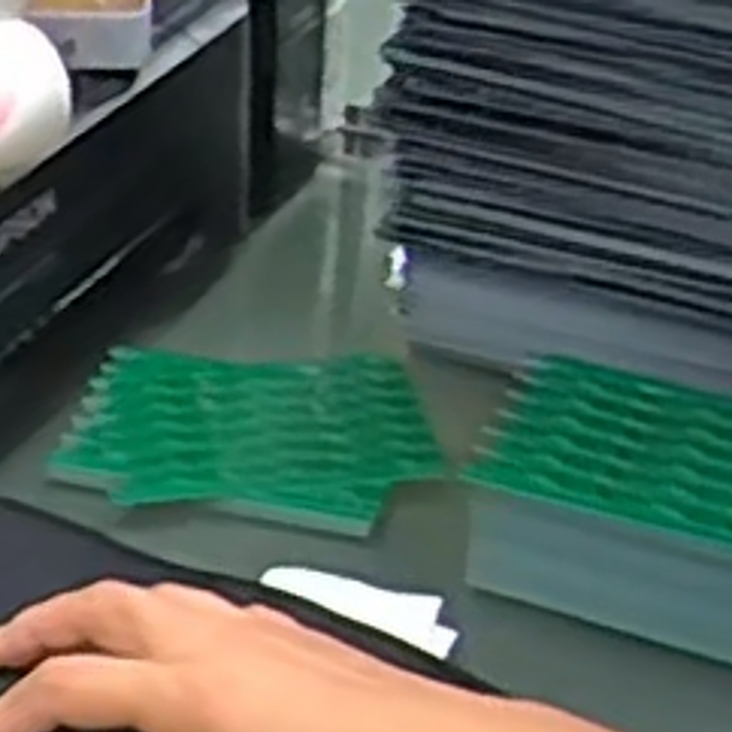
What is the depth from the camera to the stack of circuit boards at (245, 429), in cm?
69.3
